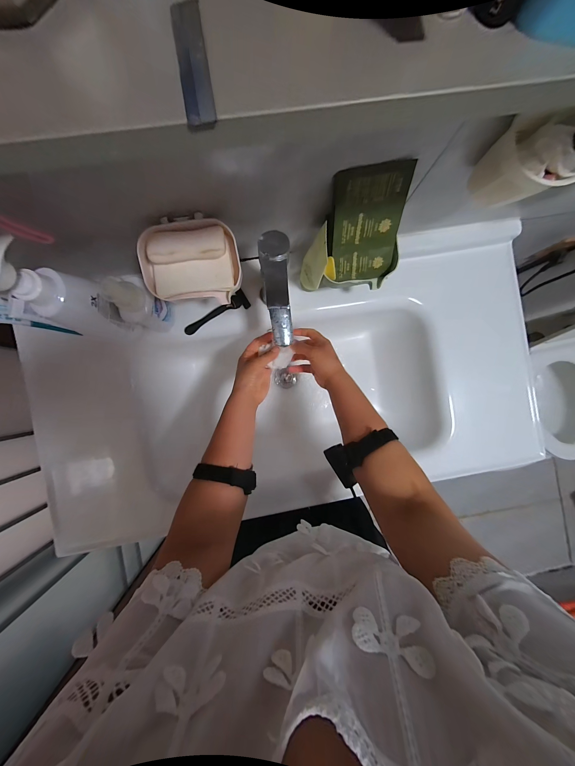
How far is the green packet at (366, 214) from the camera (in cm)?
35.8
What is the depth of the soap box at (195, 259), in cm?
34.1
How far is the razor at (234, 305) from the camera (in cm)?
48.2
